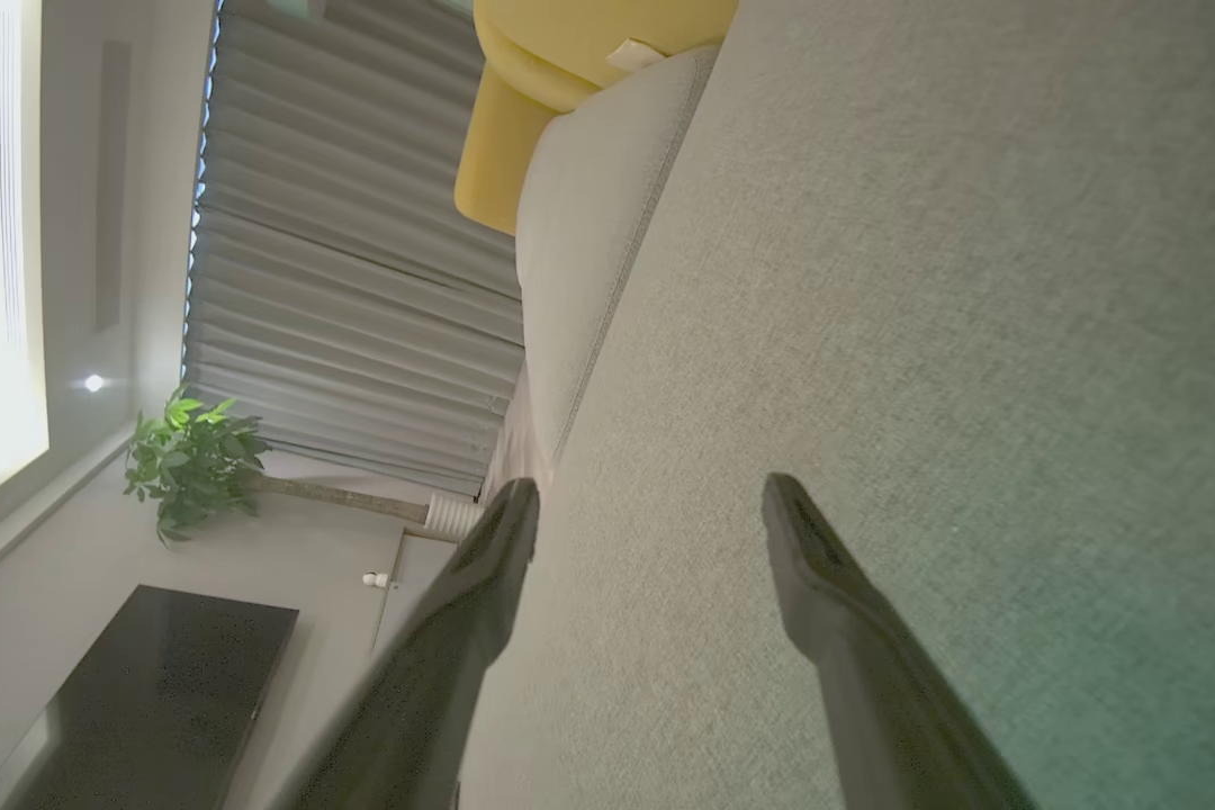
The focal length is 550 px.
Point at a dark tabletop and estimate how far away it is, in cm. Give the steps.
Position in the image: (159, 685)
Endpoints: (65, 682), (240, 753)
Span in the image = √((240 - 65)² + (753 - 682)²) = 189 px
Physical span ≈ 76.1 cm
Depth = focal length · physical span / span in the image = 550 · 76.1 / 189 = 221.5 cm
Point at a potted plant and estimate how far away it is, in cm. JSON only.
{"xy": [190, 460], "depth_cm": 296.1}
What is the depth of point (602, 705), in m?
0.257
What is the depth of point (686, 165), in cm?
34.8
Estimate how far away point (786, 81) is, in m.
0.243
